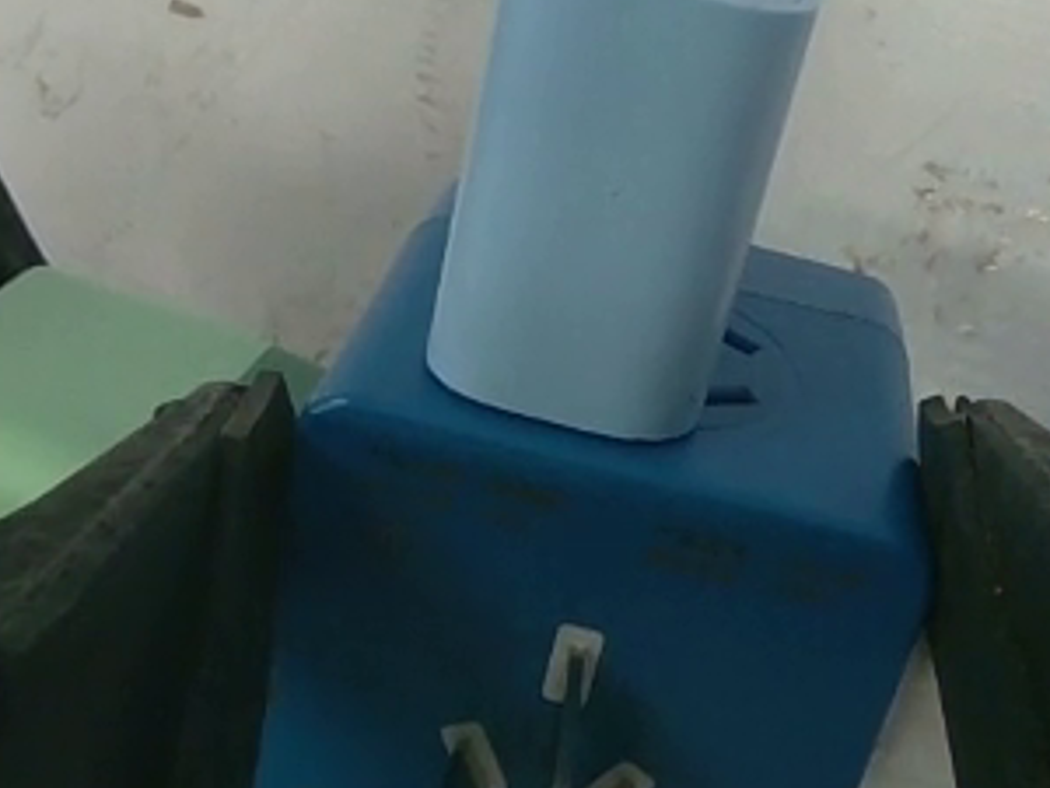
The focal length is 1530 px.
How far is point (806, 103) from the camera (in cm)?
25.7
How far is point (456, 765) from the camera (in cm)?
14.6
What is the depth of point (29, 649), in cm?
8.4
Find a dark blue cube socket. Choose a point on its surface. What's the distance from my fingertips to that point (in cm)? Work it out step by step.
Where the fingertips would meet: pixel (605, 422), depth ≈ 14.9 cm
Dark blue cube socket: pixel (498, 534), depth ≈ 13.6 cm
Forward = object depth - fingertip depth = 13.6 - 14.9 = -1.3 cm
Right of the fingertips ≈ -0.9 cm
Down from the fingertips ≈ 0.8 cm
Total distance = sqrt(forward^2 + right^2 + down^2) = sqrt((-1.3)^2 + (-0.9)^2 + 0.8^2) = 1.8 cm
